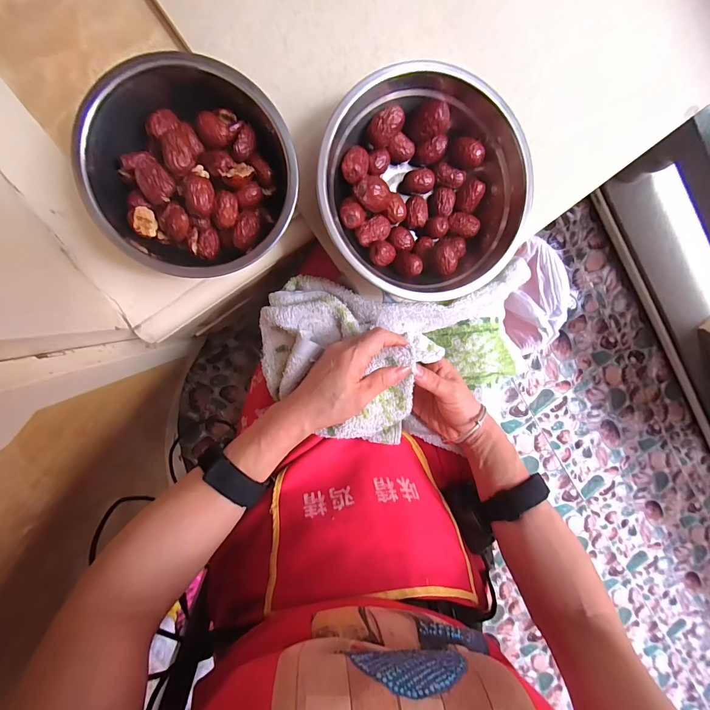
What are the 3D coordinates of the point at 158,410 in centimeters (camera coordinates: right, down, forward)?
(-31.4, 8.8, 54.9)

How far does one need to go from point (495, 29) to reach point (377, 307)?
313 millimetres

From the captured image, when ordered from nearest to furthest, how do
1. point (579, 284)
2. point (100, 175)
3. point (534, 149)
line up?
point (100, 175) < point (534, 149) < point (579, 284)

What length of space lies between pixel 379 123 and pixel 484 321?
0.730 ft

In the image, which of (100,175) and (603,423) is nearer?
(100,175)

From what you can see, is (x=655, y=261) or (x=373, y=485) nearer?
(x=373, y=485)

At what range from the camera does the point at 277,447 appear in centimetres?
29.7

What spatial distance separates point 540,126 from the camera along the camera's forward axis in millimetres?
375

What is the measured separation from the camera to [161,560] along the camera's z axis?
0.814ft

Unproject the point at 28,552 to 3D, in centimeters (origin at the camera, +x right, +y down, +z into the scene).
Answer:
(-29.2, 17.6, 30.6)

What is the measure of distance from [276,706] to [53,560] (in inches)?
12.45

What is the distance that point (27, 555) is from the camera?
0.998 ft

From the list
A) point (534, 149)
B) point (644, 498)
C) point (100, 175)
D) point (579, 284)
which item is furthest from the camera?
point (644, 498)

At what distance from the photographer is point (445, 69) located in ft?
0.942

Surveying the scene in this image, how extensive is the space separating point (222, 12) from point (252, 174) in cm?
15.1

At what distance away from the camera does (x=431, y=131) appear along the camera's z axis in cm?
31.1

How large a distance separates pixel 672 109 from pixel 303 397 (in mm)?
528

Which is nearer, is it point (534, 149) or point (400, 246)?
point (400, 246)

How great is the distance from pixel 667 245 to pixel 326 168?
972 millimetres

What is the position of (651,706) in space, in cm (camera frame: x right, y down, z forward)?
(19.1, 22.7, 22.1)

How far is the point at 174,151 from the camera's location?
0.279m

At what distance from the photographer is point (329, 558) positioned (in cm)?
29.6

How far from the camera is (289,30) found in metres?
0.317
